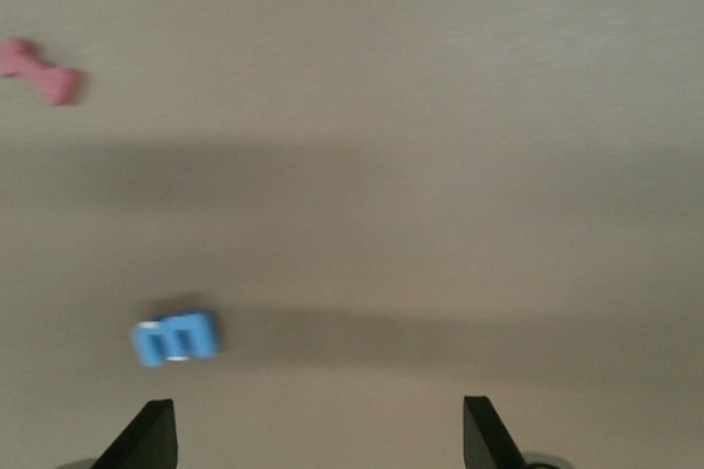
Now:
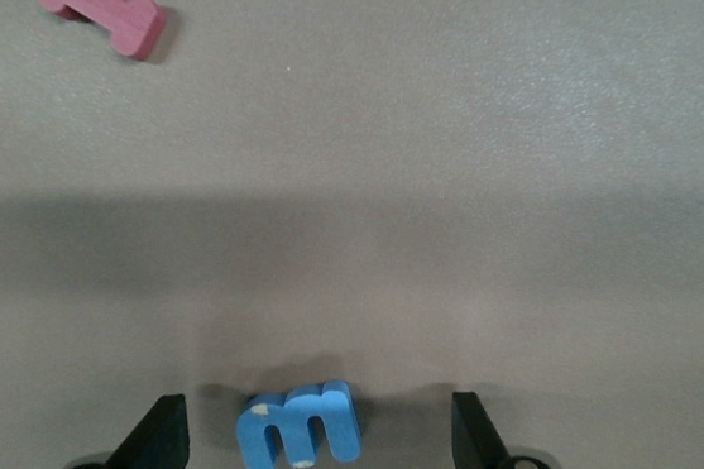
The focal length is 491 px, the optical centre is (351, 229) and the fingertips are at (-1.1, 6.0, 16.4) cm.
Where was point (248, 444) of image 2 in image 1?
[138, 345]
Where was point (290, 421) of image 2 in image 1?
[167, 332]
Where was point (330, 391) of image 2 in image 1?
[194, 314]
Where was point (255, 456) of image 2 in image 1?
[145, 353]
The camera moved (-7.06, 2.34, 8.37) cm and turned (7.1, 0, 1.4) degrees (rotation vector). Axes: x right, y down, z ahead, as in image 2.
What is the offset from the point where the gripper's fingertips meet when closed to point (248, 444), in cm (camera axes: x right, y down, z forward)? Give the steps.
Match in image 1: (138, 345)
Lens distortion: small
With the camera's turn undone = (138, 345) rotated by (-7.1, 0, -1.4) degrees = (133, 417)
Disparity in x = 133 - 248 = -115 px
Pixels from centre = 133 - 351 = -218 px
Depth = (focal length * move right - pixels from centre * move ahead) / disparity = (491 * (-7.06) - (-218) * 8.37) / (-115) = (-3466.46 - (-1824.66)) / (-115) = -1641.8 / (-115) = 14.3 cm
Right of the camera = (x - centre x) * depth / focal length = (248 - 351) * 14.3 / 491 = -3.0 cm
Down from the camera = (y - centre y) * depth / focal length = (444 - 229) * 14.3 / 491 = 6.3 cm
Offset = (right, down, depth) - fingertips = (-3.0, 6.3, 14.3) - (-1.1, 6.0, 16.4) = (-1.9, 0.3, -2.1) cm
Is that point where the fingertips would close? yes
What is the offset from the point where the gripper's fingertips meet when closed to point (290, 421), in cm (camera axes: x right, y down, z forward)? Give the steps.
Match in image 1: (167, 332)
Lens distortion: small
With the camera's turn undone = (167, 332) rotated by (-7.1, 0, -1.4) degrees = (164, 402)
Disparity in x = 164 - 290 = -126 px
Pixels from centre = 164 - 351 = -187 px
Depth = (focal length * move right - pixels from centre * move ahead) / disparity = (491 * (-7.06) - (-187) * 8.37) / (-126) = (-3466.46 - (-1565.19)) / (-126) = -1901.27 / (-126) = 15.1 cm
Right of the camera = (x - centre x) * depth / focal length = (290 - 351) * 15.1 / 491 = -1.9 cm
Down from the camera = (y - centre y) * depth / focal length = (421 - 229) * 15.1 / 491 = 5.9 cm
Offset = (right, down, depth) - fingertips = (-1.9, 5.9, 15.1) - (-1.1, 6.0, 16.4) = (-0.8, -0.1, -1.3) cm
Is that point where the fingertips would close? yes
